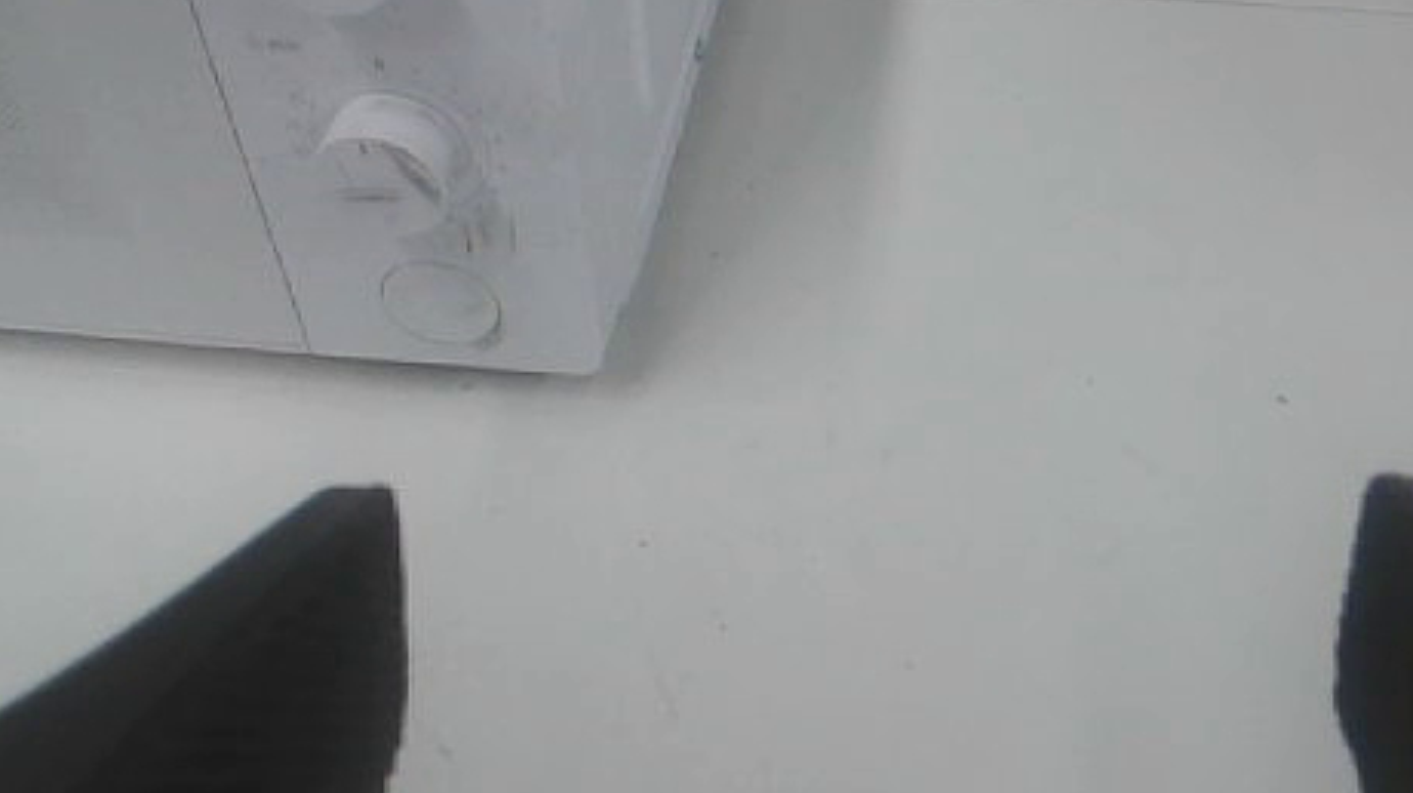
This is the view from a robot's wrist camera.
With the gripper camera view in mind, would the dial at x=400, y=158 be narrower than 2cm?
No.

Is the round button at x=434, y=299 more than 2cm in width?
Yes.

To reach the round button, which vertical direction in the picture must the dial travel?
Down.

